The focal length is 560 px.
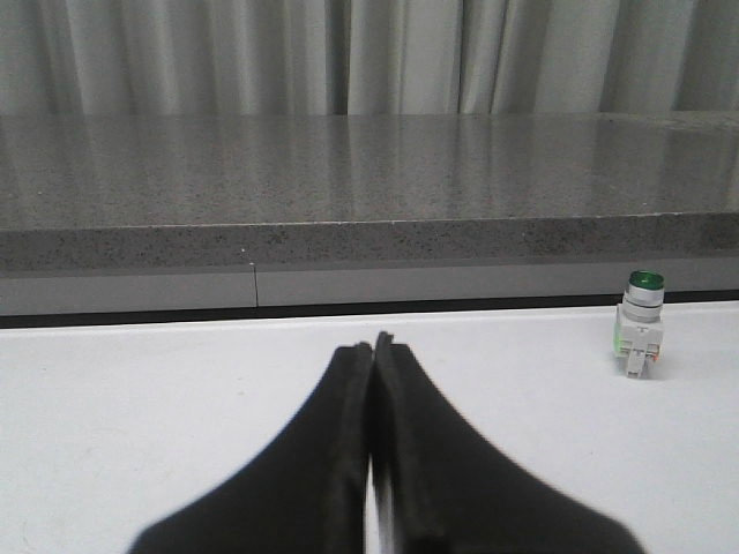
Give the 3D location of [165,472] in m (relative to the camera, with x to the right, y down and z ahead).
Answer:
(-0.128, 0.139, 0.358)

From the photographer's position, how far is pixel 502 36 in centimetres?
108.4

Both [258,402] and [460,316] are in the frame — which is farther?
[460,316]

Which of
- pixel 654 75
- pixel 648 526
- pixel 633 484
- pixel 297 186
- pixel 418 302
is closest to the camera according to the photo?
pixel 648 526

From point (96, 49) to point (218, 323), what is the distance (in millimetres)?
768

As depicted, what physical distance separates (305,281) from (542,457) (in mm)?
260

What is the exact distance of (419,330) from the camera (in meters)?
0.52

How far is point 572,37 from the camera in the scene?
3.708 ft

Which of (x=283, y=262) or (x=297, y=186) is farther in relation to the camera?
(x=297, y=186)

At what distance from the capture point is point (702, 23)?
1.13 meters

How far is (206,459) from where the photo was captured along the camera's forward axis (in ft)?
1.21

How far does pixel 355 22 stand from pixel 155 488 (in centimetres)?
90.4

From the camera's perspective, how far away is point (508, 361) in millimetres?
473

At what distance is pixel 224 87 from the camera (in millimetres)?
1108

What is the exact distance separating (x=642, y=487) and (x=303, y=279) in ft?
1.04

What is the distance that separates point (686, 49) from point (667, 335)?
864 mm

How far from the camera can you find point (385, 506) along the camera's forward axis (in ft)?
0.29

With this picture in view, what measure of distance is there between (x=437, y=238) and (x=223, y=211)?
203mm

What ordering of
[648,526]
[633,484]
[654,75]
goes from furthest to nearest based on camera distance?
[654,75] → [633,484] → [648,526]

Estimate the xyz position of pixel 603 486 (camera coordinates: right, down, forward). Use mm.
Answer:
(142, 143, 348)

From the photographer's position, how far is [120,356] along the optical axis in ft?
1.57

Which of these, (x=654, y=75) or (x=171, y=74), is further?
(x=654, y=75)

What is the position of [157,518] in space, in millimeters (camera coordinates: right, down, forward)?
(-120, 150, 320)
